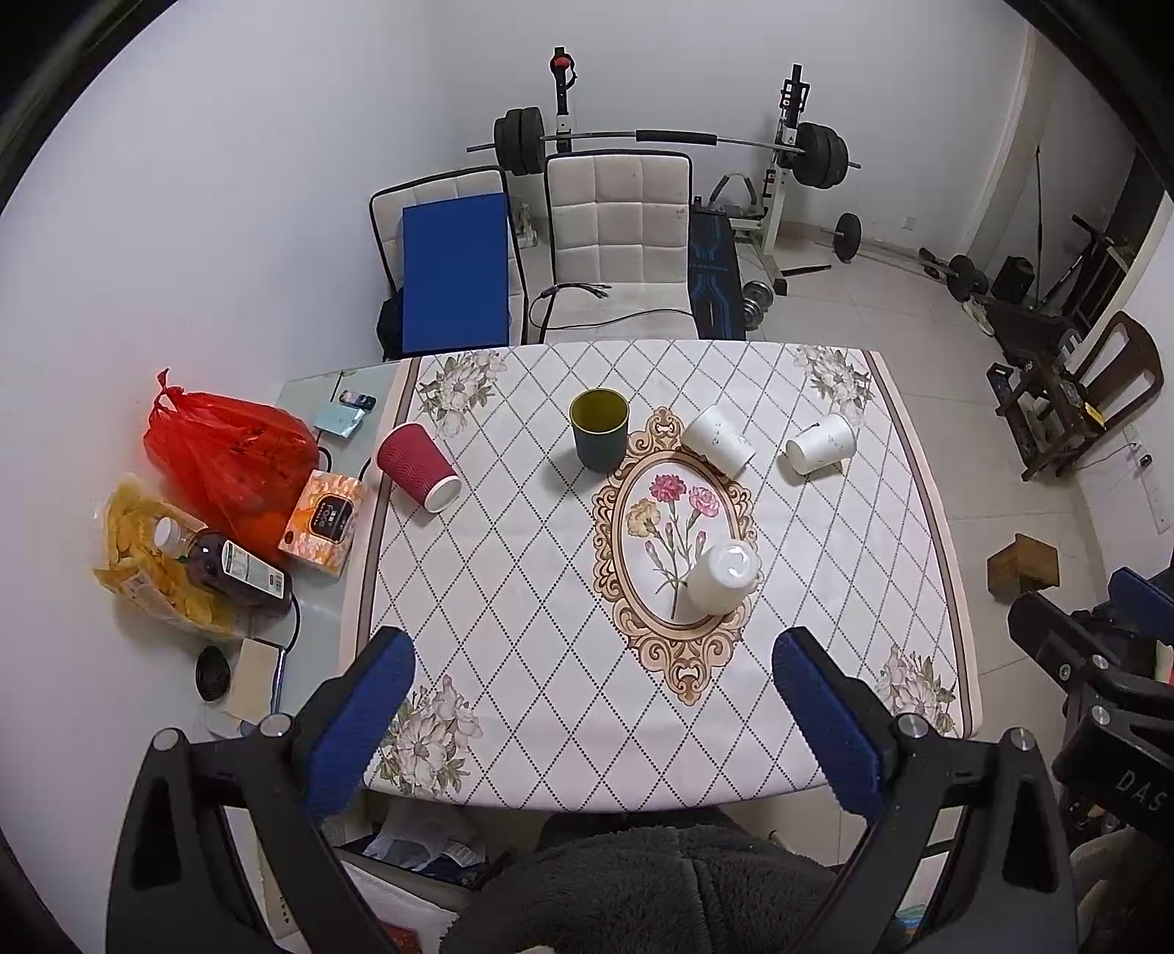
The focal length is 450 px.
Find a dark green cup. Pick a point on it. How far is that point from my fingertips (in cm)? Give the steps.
Where the fingertips would meet: pixel (589, 613), depth ≈ 13.1 cm
Dark green cup: pixel (599, 428), depth ≈ 57.3 cm
Forward = object depth − fingertip depth = 57.3 − 13.1 = 44.2 cm
Right of the fingertips ≈ 1.1 cm
Down from the fingertips ≈ -12.2 cm
Distance = √(forward² + right² + down²) = √(44.2² + 1.1² + (-12.2)²) = 45.9 cm
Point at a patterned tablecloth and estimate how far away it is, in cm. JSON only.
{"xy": [513, 587], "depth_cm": 54.2}
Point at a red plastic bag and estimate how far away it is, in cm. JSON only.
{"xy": [219, 456], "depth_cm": 45.9}
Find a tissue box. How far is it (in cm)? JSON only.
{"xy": [322, 511], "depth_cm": 54.5}
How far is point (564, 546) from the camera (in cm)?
56.3
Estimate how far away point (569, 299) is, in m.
1.217
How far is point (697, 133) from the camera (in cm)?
137.5
